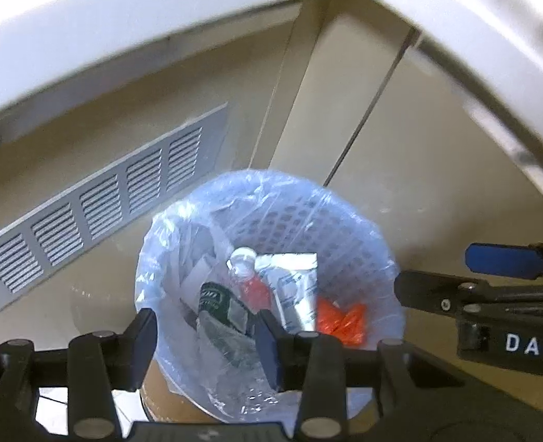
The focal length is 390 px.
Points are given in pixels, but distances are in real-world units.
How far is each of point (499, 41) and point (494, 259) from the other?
0.129 metres

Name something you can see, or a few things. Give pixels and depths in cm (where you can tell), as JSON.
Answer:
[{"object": "bottle", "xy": [250, 280]}, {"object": "silver pouch", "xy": [293, 294], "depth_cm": 32.4}, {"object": "green-labelled can", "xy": [219, 310], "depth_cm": 30.8}, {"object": "white mesh bin", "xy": [348, 227]}, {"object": "vent grille", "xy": [93, 216], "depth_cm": 24.9}, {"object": "clear bag", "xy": [160, 231]}]

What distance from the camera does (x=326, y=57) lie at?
31.3cm

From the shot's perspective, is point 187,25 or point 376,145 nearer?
point 187,25

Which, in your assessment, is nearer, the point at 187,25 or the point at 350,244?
the point at 187,25

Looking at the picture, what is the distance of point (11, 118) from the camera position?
0.137 meters

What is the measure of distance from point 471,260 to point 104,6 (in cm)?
23.0

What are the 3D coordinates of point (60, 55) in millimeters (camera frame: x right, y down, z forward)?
(-74, -61, 115)

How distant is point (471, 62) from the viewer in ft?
0.683

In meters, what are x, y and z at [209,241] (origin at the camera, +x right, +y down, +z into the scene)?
(-0.061, 0.020, 0.375)

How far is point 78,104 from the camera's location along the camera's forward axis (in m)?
0.166

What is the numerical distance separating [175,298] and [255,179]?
136 millimetres

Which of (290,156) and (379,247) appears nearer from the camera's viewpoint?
(379,247)

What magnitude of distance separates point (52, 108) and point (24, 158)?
32 mm

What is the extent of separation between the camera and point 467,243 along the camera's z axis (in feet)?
1.028

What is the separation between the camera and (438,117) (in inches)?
10.72

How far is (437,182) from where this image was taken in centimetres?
30.5

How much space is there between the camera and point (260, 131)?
0.361 meters
